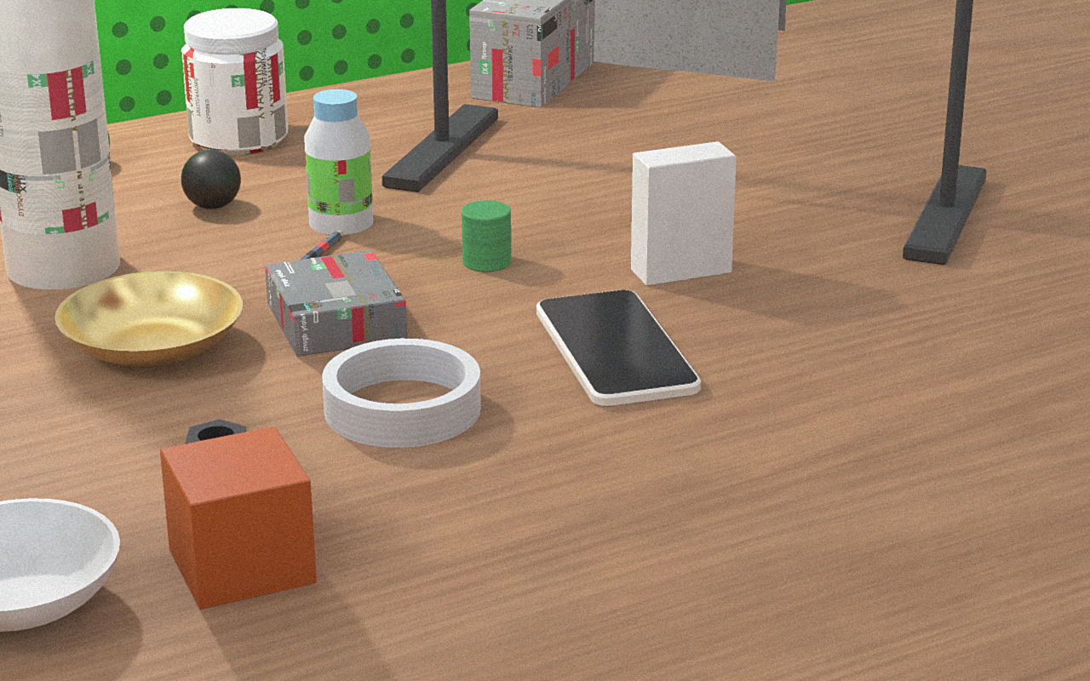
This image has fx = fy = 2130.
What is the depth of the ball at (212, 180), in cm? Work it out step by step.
Physical size ≈ 4.2 cm
Edges: (189, 158), (232, 200)
Size in pixels = √((232 - 189)² + (200 - 158)²) = 60 px
Distance from the camera = focal length · physical size / size in pixels = 2130 · 4.2 / 60 = 149.1 cm
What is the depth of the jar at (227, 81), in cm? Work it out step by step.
Physical size ≈ 7.5 cm
Edges: (185, 84), (284, 79)
Size in pixels = √((284 - 185)² + (84 - 79)²) = 99 px
Distance from the camera = focal length · physical size / size in pixels = 2130 · 7.5 / 99 = 161.4 cm
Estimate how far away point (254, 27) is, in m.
1.605
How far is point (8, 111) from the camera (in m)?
1.363
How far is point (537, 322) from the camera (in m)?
1.369
